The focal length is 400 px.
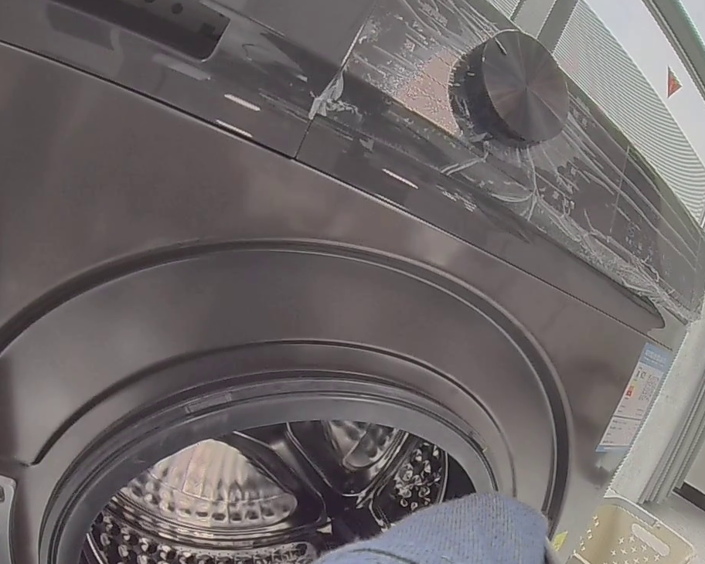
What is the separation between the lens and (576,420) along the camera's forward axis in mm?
265

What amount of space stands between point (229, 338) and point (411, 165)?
0.112m

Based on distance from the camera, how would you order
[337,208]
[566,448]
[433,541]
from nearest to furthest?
[433,541] < [337,208] < [566,448]

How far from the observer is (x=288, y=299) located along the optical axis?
188mm

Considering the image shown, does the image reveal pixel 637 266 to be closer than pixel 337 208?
No

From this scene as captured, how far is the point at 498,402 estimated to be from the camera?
245mm

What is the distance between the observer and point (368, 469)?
23.53 inches

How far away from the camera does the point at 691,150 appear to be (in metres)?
1.322

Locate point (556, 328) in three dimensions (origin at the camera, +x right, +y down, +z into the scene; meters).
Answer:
(0.129, 0.029, 0.233)

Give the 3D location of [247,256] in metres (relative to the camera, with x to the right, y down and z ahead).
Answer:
(-0.044, -0.011, 0.175)

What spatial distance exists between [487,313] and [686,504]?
2507 millimetres

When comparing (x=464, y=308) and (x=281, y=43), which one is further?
(x=464, y=308)

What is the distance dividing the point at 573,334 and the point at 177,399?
0.236 m

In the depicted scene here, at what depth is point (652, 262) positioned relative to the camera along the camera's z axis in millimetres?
241

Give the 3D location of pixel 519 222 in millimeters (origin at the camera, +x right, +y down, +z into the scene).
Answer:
(87, -34, 202)

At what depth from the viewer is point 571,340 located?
0.241 meters

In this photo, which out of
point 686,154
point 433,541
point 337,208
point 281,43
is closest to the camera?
point 433,541

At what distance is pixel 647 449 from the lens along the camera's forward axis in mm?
1390

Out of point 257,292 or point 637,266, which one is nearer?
point 257,292

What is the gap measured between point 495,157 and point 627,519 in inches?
38.64

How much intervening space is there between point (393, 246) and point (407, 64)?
0.269ft

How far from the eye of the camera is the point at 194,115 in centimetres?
15.3

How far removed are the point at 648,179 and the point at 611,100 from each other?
1.202 meters
